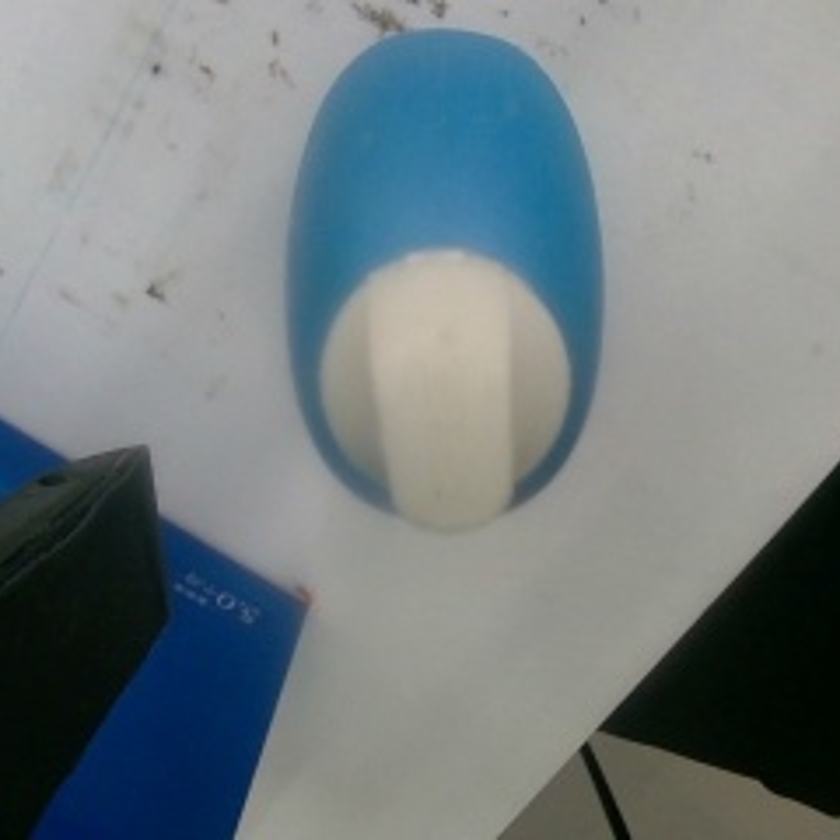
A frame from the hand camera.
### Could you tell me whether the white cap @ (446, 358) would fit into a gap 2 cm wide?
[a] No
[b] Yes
a

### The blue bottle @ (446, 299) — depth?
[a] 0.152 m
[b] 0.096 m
b

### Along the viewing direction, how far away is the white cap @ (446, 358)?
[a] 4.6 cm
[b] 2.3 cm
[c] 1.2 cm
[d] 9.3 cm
d

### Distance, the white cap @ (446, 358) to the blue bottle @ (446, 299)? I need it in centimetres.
0.8 cm.

